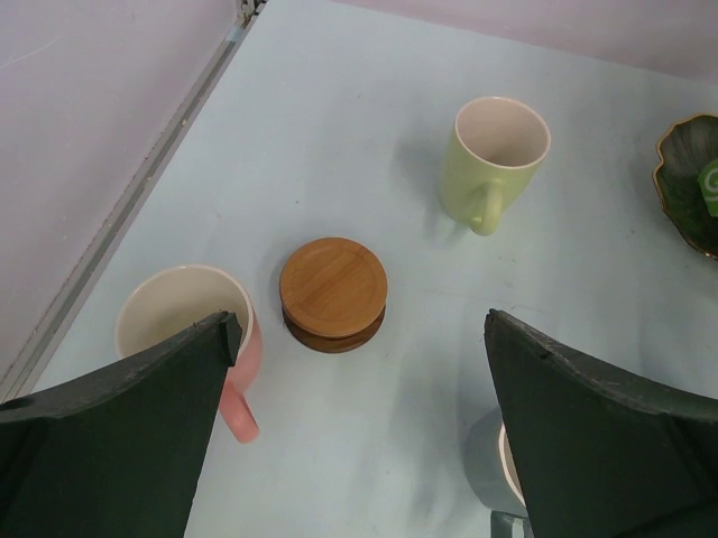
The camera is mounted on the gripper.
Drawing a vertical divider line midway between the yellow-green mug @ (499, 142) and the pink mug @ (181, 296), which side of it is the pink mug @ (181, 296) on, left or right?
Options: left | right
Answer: left
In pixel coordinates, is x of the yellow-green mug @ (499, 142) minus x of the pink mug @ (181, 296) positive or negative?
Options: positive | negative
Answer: positive
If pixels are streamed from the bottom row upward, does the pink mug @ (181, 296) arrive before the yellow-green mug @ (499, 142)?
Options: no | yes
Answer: yes
